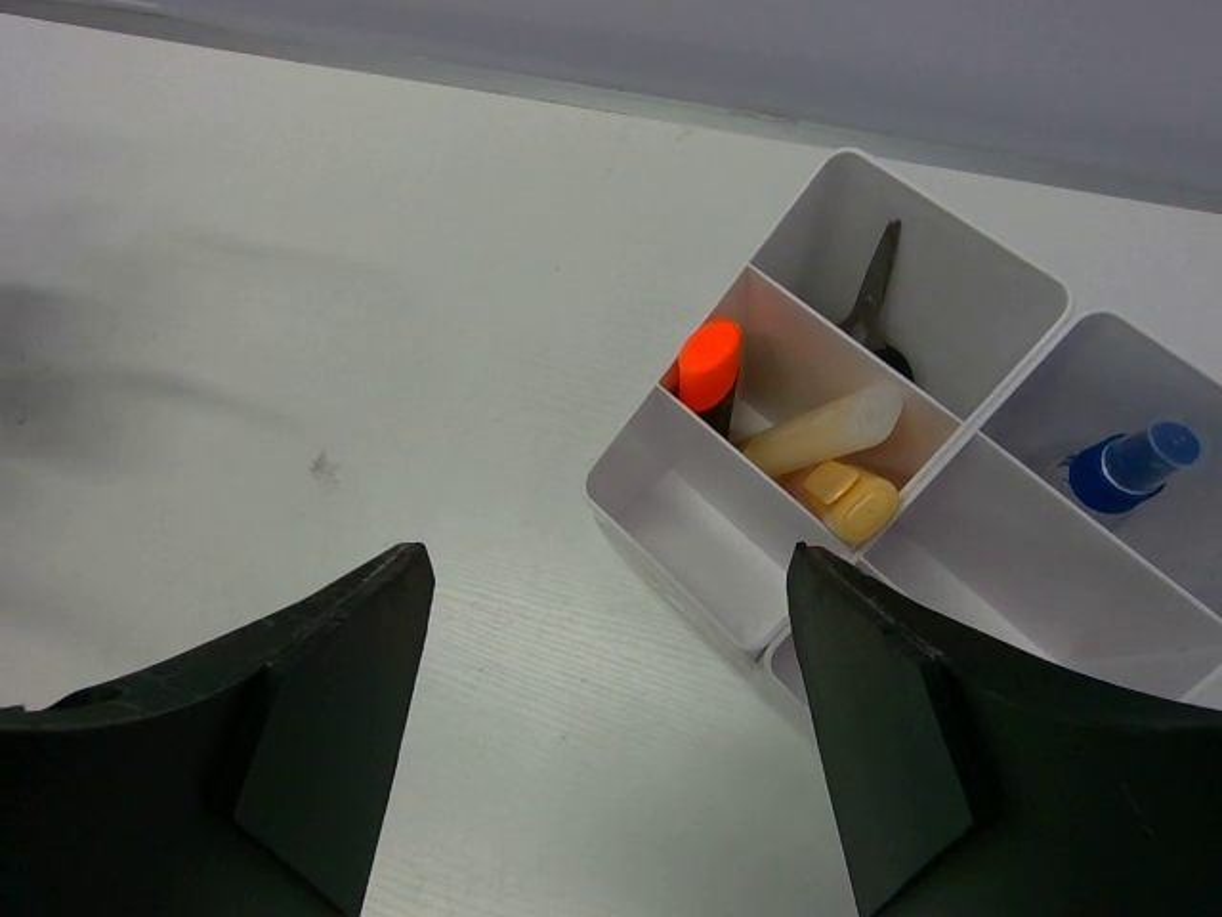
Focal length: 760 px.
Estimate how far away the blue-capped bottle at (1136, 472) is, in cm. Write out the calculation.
Actual size ≈ 2.2 cm
Edge pixels: (1110, 438), (1154, 496)
Size in pixels = √((1154 − 1110)² + (496 − 438)²) = 73 px
Depth = focal length × actual size ÷ size in pixels = 760 × 2.2 ÷ 73 = 22.9 cm
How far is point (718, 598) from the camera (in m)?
0.338
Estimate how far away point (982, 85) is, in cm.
39.0
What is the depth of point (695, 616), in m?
0.302
